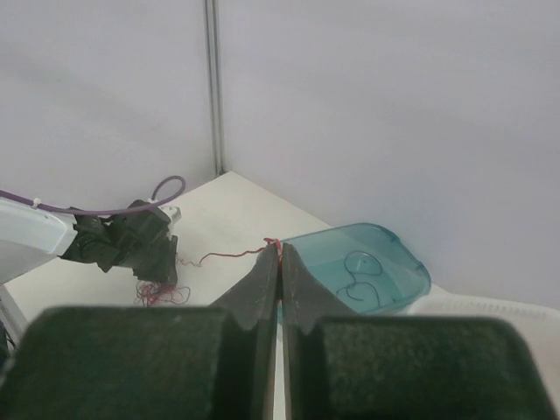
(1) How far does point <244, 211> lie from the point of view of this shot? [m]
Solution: Roughly 1.027 m from the viewpoint.
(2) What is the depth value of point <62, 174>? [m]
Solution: Looks like 0.823 m.
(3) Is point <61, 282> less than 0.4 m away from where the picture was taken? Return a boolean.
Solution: false
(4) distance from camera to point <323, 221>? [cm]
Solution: Approximately 100.7 cm.
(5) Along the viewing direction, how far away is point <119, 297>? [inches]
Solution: I'd estimate 29.7 in.
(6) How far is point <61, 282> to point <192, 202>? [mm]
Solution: Around 402 mm.
